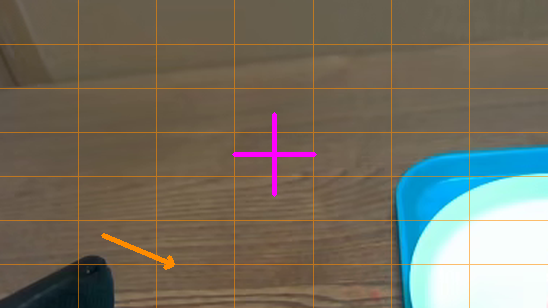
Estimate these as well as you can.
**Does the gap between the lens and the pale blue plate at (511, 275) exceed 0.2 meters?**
Yes.

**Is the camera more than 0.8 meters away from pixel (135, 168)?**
No.

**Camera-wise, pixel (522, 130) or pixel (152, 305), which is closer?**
Pixel (152, 305).

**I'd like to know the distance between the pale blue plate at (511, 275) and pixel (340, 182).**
About 0.154 meters.

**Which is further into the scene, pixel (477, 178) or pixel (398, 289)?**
Pixel (477, 178).

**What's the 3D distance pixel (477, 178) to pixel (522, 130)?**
About 0.085 meters.

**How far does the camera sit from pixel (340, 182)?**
About 0.388 meters.

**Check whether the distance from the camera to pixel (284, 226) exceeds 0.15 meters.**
Yes.

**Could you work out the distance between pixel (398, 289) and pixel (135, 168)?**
About 0.287 meters.

